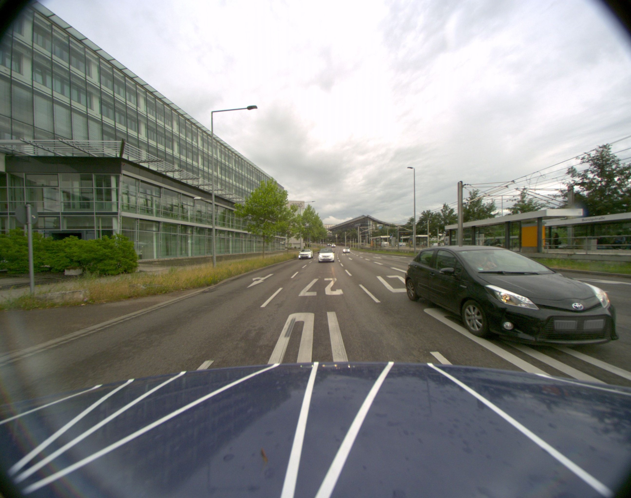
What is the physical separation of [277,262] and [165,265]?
10.1m

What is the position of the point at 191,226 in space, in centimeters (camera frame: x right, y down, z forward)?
(-1552, -314, 2752)

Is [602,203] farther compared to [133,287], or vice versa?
[602,203]

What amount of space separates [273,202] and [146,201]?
13.1 m

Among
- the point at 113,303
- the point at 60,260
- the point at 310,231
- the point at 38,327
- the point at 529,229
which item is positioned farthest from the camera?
the point at 310,231

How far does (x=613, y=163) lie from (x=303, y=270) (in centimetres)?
4256

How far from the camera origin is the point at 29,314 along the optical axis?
19.7ft

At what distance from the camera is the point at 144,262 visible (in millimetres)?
20105

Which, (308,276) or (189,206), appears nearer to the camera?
(308,276)

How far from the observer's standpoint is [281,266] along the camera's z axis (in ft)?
69.6

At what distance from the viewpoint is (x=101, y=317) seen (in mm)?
5892

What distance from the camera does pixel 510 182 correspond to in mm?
19849

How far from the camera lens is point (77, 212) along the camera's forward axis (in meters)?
18.5

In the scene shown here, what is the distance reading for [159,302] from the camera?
7512 mm

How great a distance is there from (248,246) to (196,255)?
14272 millimetres

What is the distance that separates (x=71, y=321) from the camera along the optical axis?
554 centimetres

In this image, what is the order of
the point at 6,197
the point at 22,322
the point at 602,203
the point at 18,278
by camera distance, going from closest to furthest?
the point at 22,322, the point at 18,278, the point at 6,197, the point at 602,203

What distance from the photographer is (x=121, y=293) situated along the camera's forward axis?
750 centimetres

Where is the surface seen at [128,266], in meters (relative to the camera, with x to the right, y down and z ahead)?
(-11.85, 0.94, 13.96)

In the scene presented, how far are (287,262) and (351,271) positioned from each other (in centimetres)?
1218

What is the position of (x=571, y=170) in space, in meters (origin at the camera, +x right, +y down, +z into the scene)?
(36.48, -11.55, 31.72)

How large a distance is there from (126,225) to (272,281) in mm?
19502
